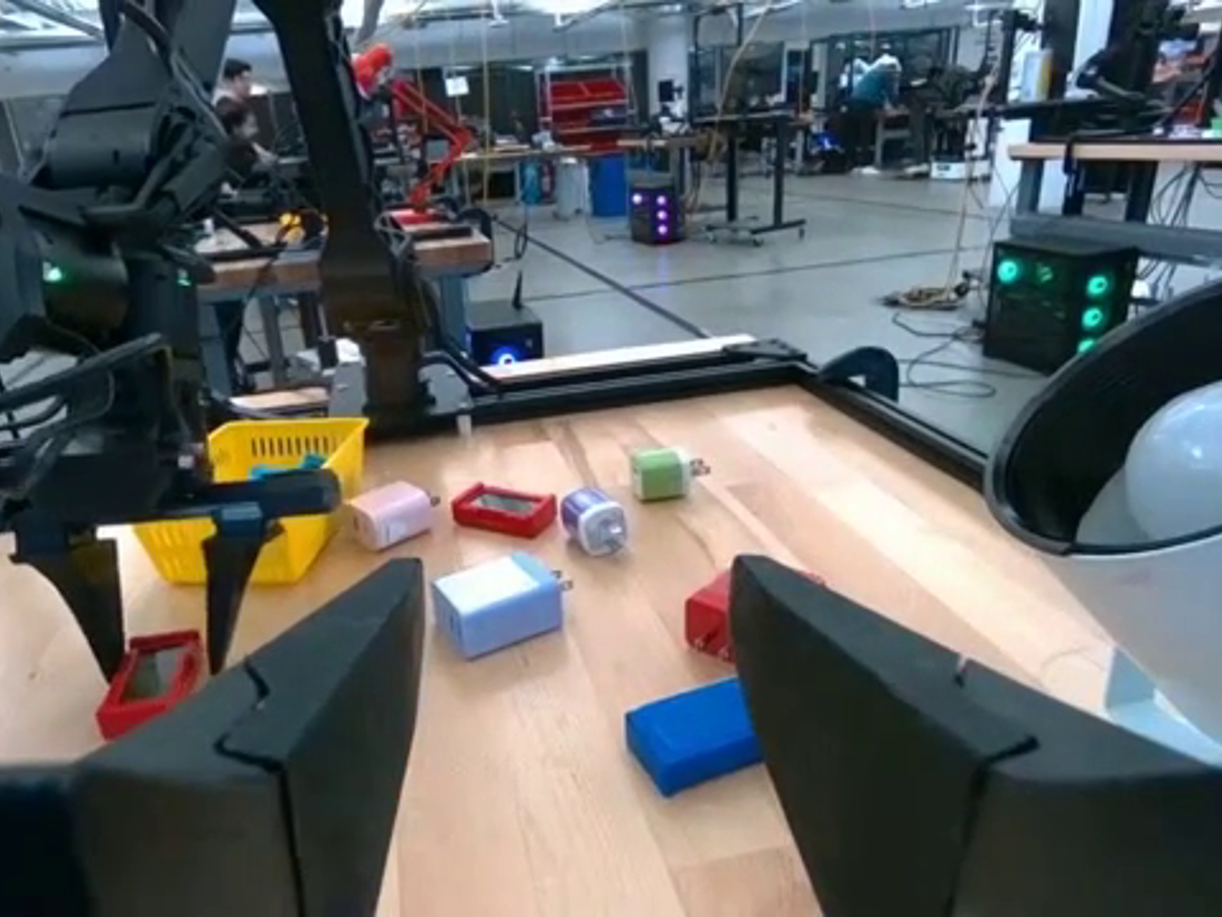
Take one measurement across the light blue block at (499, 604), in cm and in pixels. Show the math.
Real size ≈ 4.3 cm
Opposite edges: (485, 564), (514, 643)
Size in the image = √((514 − 485)² + (643 − 564)²) = 84 px
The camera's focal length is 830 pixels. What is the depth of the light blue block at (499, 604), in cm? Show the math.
Distance = focal length × real size ÷ size in the image = 830 × 4.3 ÷ 84 = 42.5 cm
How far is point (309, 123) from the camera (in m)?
0.60
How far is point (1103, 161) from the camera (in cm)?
327.6
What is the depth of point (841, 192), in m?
6.02
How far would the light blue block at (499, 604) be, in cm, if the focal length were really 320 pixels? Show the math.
Distance = focal length × real size ÷ size in the image = 320 × 4.3 ÷ 84 = 16.4 cm
